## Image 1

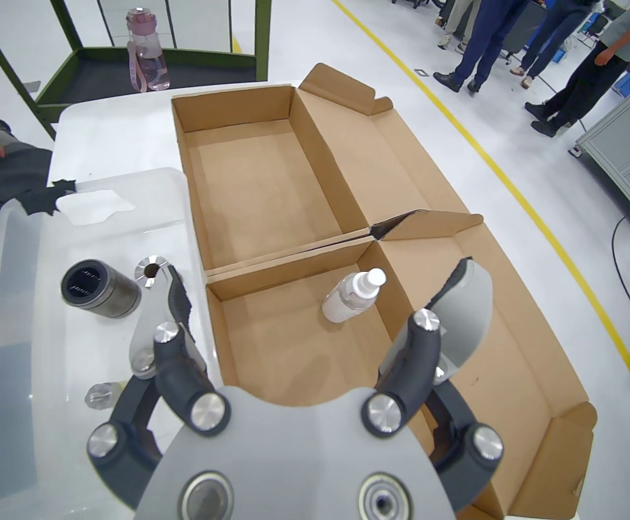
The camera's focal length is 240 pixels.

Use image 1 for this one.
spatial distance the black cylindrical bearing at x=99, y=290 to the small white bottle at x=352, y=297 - 25.7 cm
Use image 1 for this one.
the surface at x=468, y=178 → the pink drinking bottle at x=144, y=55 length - 167.0 cm
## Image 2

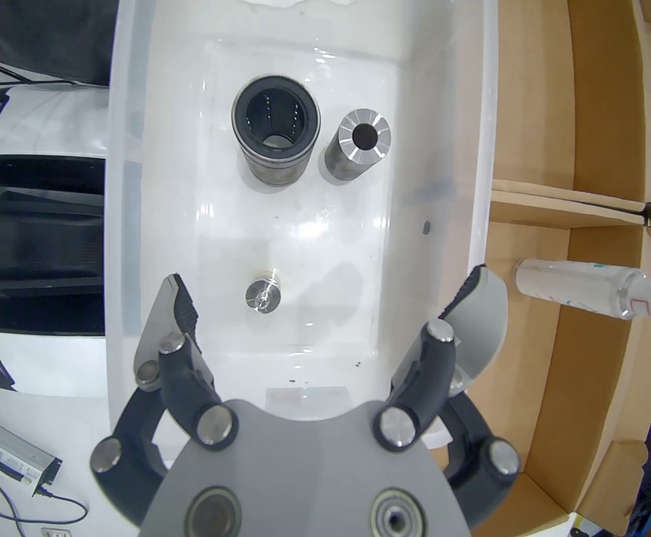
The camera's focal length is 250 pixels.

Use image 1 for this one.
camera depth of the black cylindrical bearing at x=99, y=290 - 23.4 cm
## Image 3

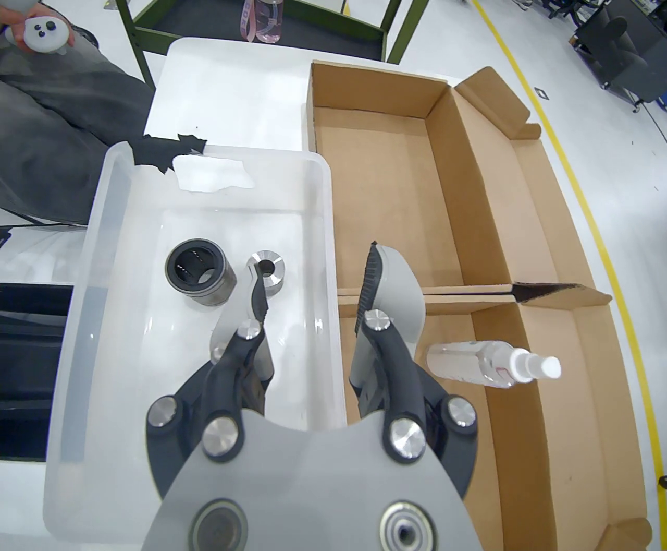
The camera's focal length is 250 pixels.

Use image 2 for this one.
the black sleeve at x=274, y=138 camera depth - 19.6 cm
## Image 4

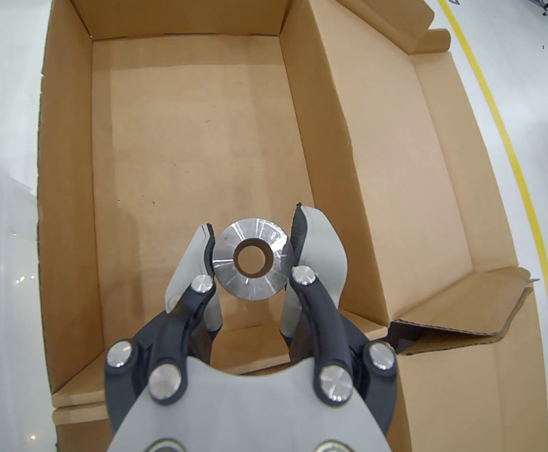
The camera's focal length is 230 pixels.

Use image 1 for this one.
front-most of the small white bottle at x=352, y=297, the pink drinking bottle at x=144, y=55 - The small white bottle
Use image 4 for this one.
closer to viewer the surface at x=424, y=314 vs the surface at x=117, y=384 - The surface at x=117, y=384
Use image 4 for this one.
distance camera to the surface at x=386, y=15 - 25.1 cm
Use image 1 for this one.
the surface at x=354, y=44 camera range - 196.9 cm
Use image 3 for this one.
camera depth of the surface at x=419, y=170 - 38.3 cm
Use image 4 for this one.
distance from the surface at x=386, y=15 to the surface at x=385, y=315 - 32.4 cm
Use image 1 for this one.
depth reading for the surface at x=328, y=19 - 213.5 cm
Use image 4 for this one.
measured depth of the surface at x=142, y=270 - 19.0 cm
